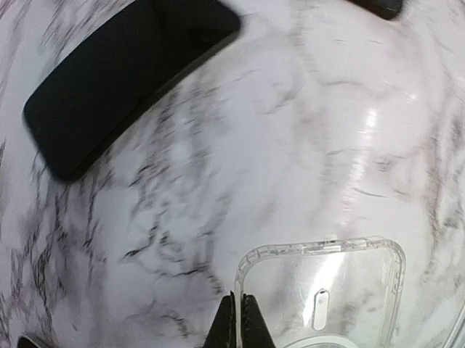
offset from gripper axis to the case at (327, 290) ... right by 5.0 cm and down by 2.1 cm
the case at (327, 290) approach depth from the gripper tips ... 2.3 cm
